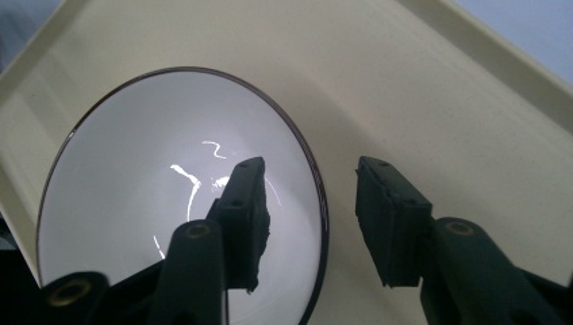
### Please identify which of the bowl at pixel <147, 176> and the spot at <91, 309> is nearest the camera.
A. the bowl at pixel <147, 176>
B. the spot at <91, 309>
B.

### Report the point-to-point distance between the bowl at pixel <147, 176> and the tray at pixel <438, 87>.
A. 8 cm
B. 16 cm
B.

### I need to know: is the spot at <83, 130> nearer the camera than the spot at <349, 77> is?
A. No
B. Yes
B.

### depth from camera for the tray at pixel <438, 87>
A. 22 cm
B. 14 cm
C. 9 cm
D. 6 cm
B.

### distance camera the spot at <408, 305>
A. 3 cm
B. 29 cm
C. 6 cm
D. 14 cm
D.

### Estimate, in the real 3D scene, the distance from the spot at <306, 118> to the spot at <408, 305>.
A. 6 cm
B. 10 cm
B.

### I want to know how far the spot at <443, 215> is from the camera.
A. 9 cm
B. 14 cm
C. 21 cm
B.

